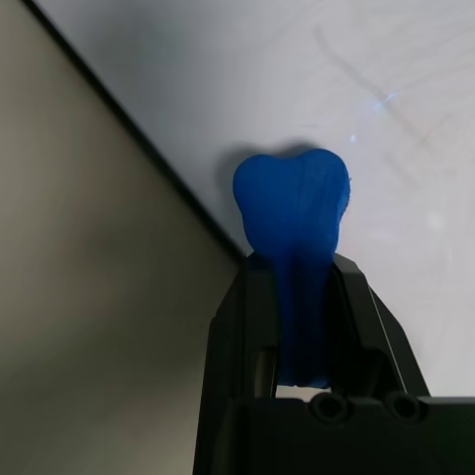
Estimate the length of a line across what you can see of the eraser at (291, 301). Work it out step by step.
Actual span: about 7.0 cm
Edge pixels: (291, 155), (291, 385)
Apparent span = 385 - 155 = 230 px
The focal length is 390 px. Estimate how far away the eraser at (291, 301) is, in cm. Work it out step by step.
Distance = focal length * actual span / apparent span = 390 * 7.0 / 230 = 11.9 cm
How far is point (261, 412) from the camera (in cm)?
6.3
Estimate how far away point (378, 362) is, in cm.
8.6
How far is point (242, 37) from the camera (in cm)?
13.5
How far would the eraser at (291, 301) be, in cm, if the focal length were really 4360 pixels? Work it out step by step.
Distance = focal length * actual span / apparent span = 4360 * 7.0 / 230 = 132.7 cm
